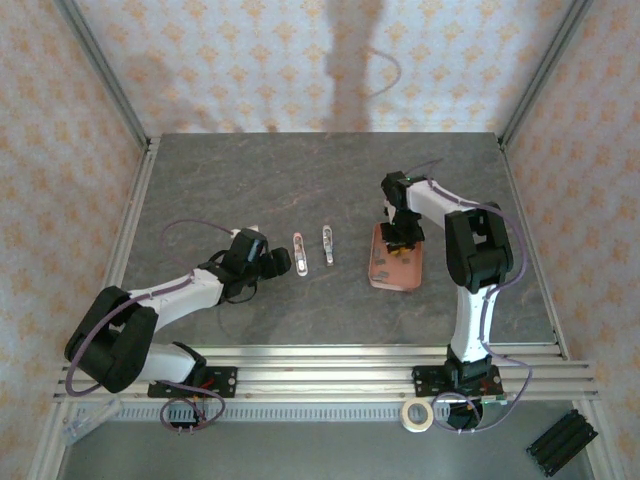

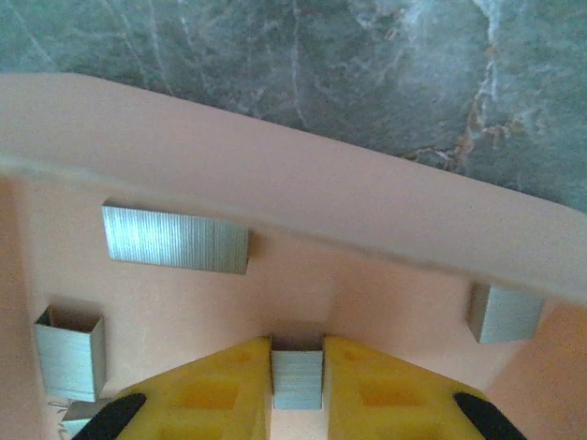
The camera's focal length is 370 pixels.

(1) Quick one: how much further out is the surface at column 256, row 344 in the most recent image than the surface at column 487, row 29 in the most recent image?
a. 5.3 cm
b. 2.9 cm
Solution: b. 2.9 cm
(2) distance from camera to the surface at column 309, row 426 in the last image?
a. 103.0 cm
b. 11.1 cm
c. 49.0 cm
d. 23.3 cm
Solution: b. 11.1 cm
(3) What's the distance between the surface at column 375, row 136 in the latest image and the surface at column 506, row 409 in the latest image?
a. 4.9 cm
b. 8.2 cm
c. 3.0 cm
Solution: b. 8.2 cm
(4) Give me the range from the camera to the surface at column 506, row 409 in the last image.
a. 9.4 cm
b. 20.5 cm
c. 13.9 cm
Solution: a. 9.4 cm
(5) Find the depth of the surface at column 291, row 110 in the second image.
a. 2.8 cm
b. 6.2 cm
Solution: b. 6.2 cm
